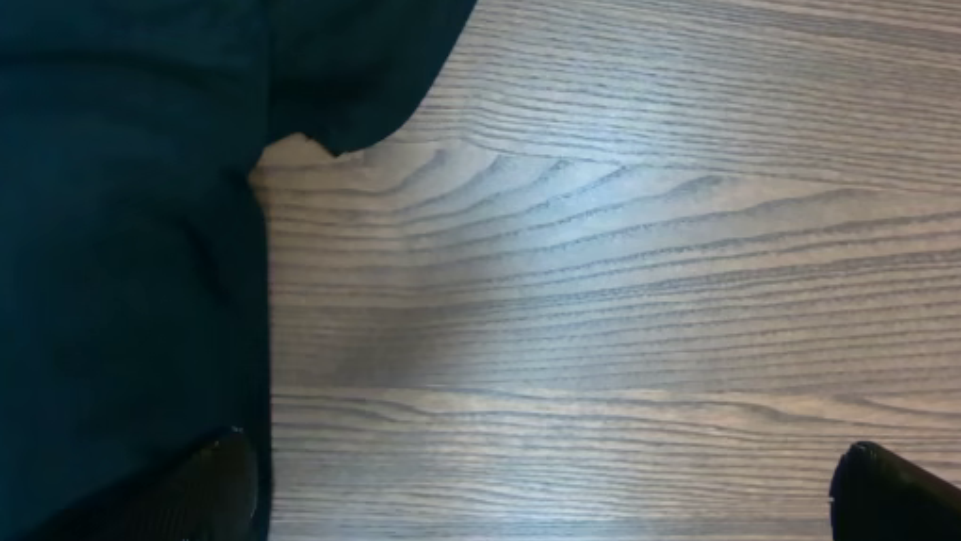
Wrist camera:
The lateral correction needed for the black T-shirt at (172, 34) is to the left.
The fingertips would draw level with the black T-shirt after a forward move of 7.8 in.
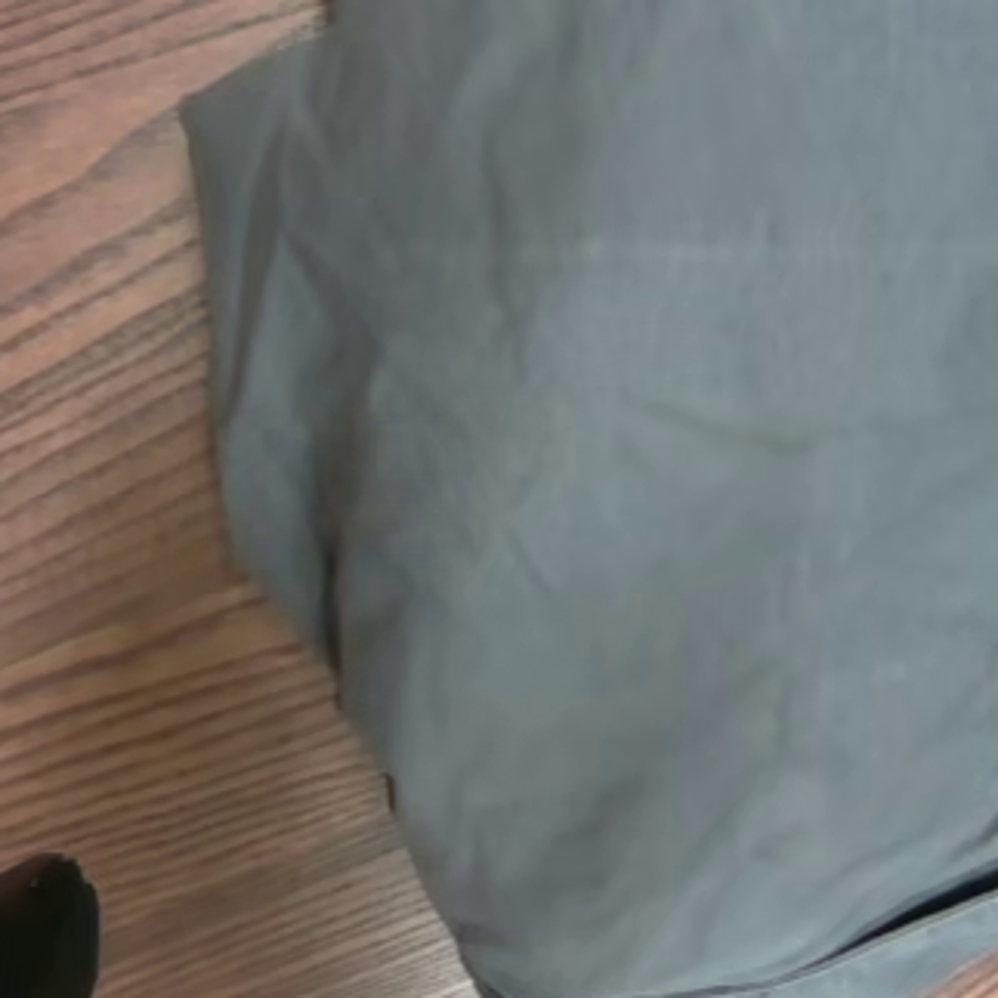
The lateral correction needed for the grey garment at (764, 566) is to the right.
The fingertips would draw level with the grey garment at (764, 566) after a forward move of 5.1 in.
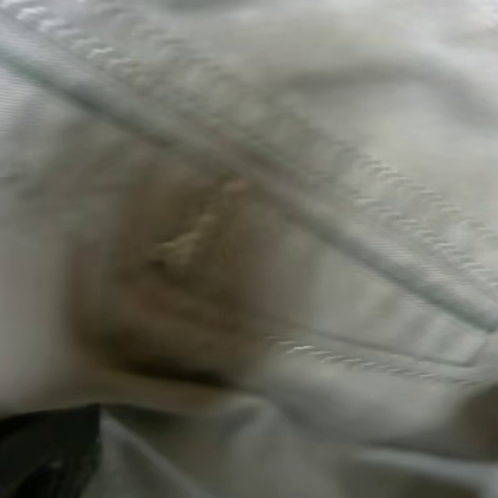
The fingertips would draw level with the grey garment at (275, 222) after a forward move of 1.1 in.
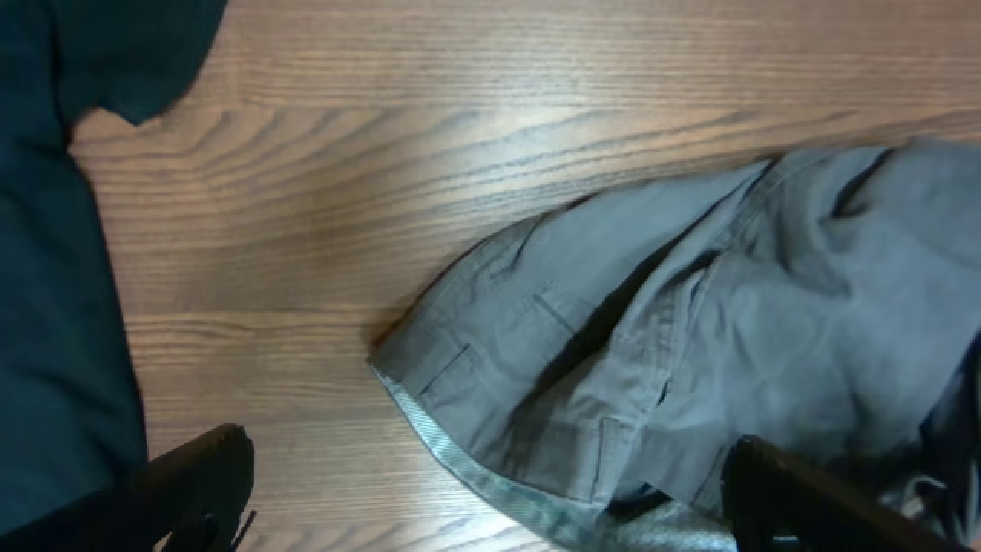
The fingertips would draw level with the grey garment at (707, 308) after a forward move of 8.1 in.
